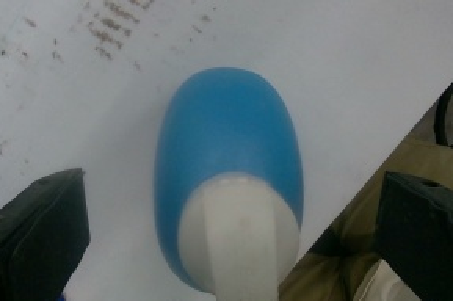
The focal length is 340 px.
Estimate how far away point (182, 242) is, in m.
0.094
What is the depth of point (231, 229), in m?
0.085
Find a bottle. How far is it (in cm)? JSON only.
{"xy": [229, 188], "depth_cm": 9.3}
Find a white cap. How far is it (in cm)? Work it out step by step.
Pixel: (239, 237)
Opposite edges: (195, 192), (278, 284)
Size in pixels = √((278 − 195)² + (284 − 192)²) = 124 px
Physical size ≈ 3.2 cm
Distance = focal length × physical size ÷ size in pixels = 340 × 3.2 ÷ 124 = 8.8 cm
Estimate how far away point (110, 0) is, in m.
0.255
